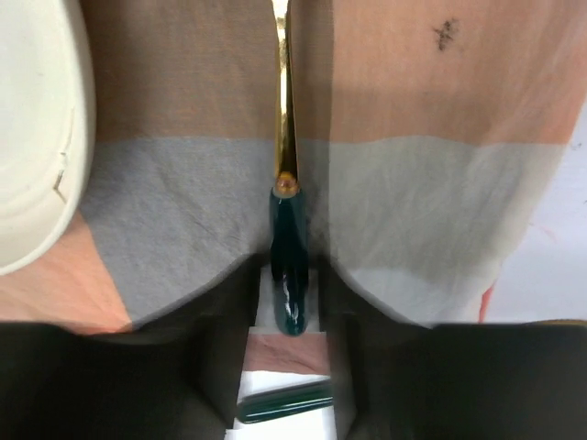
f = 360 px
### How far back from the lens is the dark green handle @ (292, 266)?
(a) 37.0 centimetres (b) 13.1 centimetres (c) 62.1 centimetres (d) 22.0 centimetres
b

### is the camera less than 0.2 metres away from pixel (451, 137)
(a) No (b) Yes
b

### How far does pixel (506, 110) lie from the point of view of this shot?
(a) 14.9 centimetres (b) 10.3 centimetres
b

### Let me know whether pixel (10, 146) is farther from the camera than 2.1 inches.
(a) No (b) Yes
b

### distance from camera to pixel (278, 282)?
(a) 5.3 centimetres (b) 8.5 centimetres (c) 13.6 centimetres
c

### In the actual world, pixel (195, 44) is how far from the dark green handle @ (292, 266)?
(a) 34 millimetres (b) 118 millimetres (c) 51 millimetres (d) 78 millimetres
d

